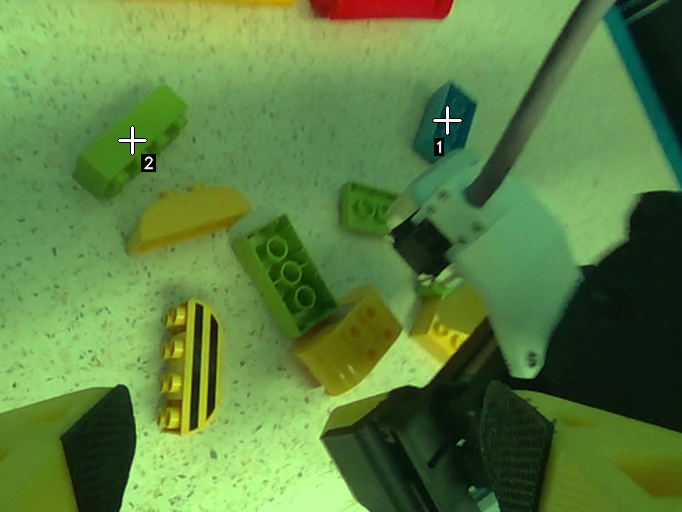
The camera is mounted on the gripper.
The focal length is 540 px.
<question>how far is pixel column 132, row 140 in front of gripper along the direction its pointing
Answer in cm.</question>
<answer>19.3</answer>
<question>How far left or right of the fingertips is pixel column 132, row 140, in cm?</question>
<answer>left by 9.1</answer>
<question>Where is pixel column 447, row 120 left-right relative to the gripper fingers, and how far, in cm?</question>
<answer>right by 10.4</answer>
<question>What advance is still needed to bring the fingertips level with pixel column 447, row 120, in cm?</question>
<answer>33.9</answer>
